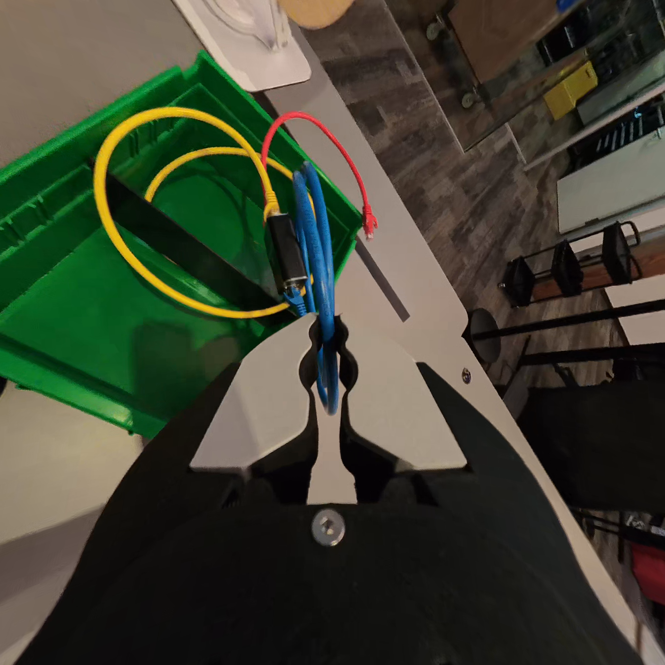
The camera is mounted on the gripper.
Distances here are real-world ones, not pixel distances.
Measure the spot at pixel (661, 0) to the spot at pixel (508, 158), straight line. 3019 mm
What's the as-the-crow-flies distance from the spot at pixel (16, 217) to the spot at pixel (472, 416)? 283 mm
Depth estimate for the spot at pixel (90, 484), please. 234 mm
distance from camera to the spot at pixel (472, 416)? 76 mm
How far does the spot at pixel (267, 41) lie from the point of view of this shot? 409 mm
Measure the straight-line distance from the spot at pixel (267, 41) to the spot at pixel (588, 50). 4973 mm
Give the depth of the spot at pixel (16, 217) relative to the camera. 182 mm
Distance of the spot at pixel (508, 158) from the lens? 2882 mm
